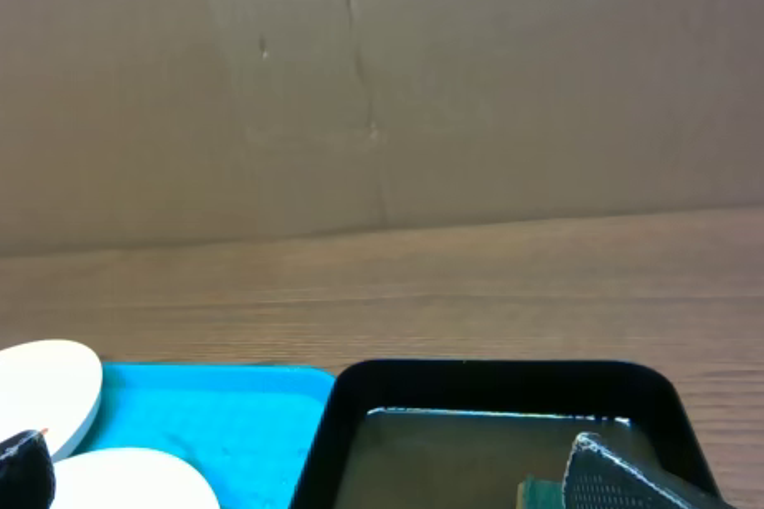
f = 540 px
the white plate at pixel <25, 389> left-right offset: Left 244 millimetres.
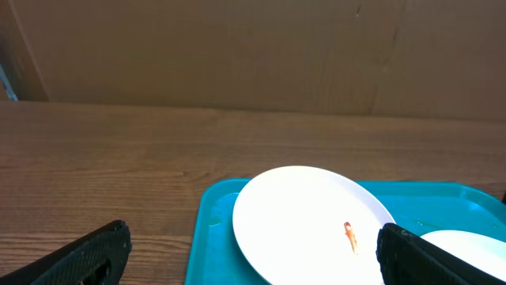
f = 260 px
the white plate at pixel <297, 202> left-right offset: Right 57 millimetres.
